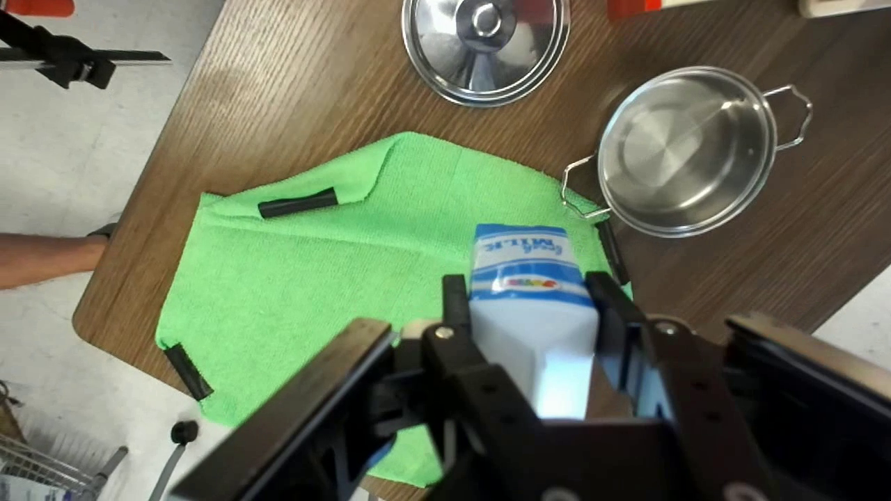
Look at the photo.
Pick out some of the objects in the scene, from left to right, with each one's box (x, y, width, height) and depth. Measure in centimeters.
green cloth: [156, 132, 452, 354], 36.4 cm
metal pot lid: [402, 0, 167, 107], 30.1 cm
stainless steel pot: [561, 66, 252, 172], 31.6 cm

